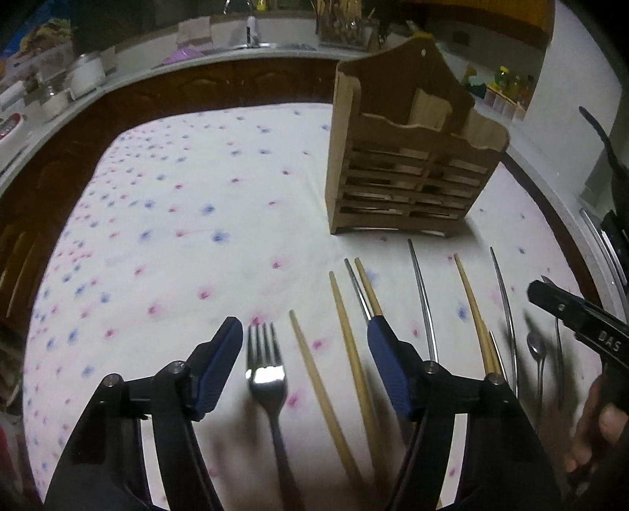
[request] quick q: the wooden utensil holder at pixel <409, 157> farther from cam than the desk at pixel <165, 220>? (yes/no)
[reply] no
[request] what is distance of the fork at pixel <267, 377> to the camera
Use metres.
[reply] Roughly 0.146 metres from the viewpoint.
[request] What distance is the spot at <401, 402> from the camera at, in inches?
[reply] I'd estimate 2.7 inches.
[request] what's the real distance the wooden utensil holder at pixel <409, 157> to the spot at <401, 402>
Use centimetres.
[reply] Around 15.8 centimetres.
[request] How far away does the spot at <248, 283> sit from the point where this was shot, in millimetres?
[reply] Roughly 187 millimetres from the viewpoint.
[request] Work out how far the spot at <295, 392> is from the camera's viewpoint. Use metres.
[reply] Around 0.142 metres.
